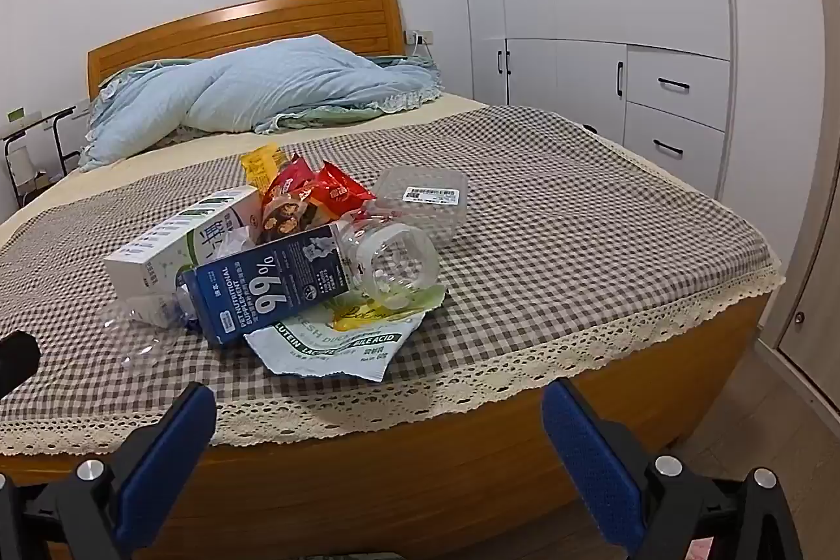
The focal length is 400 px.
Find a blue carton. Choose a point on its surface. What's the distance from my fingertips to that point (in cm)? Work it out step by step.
Where the fingertips would meet: pixel (383, 379), depth ≈ 12.9 cm
Blue carton: pixel (242, 294), depth ≈ 29.4 cm
Ahead = object depth - fingertip depth = 29.4 - 12.9 = 16.5 cm
Right of the fingertips ≈ -10.6 cm
Down from the fingertips ≈ -1.7 cm
Straight-line distance = sqrt(ahead^2 + right^2 + down^2) = sqrt(16.5^2 + (-10.6)^2 + (-1.7)^2) = 19.7 cm
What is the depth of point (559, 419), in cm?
10.2
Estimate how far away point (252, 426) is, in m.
0.259
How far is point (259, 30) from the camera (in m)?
1.777
